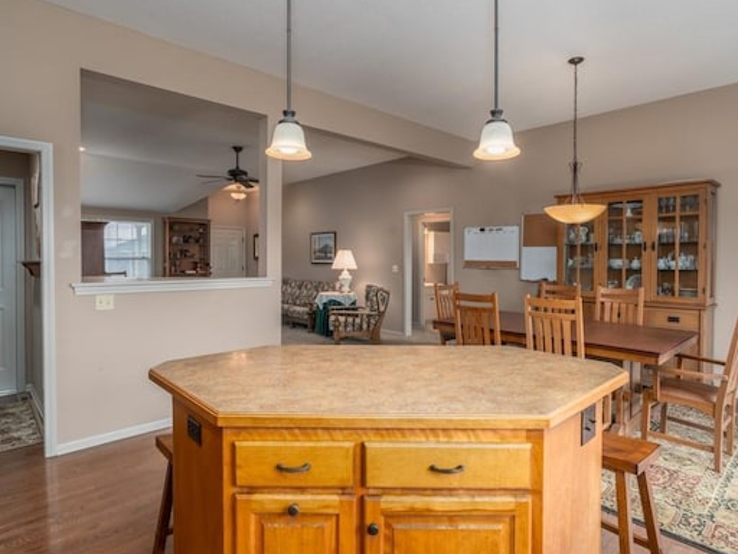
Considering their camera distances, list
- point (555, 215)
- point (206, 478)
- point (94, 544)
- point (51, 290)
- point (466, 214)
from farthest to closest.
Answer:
1. point (466, 214)
2. point (555, 215)
3. point (51, 290)
4. point (94, 544)
5. point (206, 478)

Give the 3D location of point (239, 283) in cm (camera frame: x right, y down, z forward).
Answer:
(-107, 5, 389)

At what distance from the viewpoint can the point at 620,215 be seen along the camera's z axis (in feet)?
14.6

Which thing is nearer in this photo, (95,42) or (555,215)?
(95,42)

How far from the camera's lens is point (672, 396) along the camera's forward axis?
2.87 metres

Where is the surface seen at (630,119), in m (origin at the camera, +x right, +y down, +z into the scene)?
(2.73, -1.65, 4.62)

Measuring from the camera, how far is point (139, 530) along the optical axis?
229cm

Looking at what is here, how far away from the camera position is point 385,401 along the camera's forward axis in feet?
4.23

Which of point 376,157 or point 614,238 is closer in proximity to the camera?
point 614,238

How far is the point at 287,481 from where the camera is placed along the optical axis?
1213 mm

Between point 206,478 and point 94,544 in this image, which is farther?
point 94,544

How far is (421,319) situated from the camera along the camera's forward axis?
8147 millimetres

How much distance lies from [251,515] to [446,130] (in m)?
5.06

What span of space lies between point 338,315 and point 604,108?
4.16 metres

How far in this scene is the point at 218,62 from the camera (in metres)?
3.61

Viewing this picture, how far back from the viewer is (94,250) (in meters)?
5.22

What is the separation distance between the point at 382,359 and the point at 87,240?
4.60 metres

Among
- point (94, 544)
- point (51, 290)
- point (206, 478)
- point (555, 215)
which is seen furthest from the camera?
point (555, 215)

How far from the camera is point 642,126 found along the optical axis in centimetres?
455

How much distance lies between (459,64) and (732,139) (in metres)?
2.67

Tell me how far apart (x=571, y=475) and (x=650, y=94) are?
4288 mm

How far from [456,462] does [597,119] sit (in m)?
4.87

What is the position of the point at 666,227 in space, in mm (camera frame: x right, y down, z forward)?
(2777, -465, 4137)
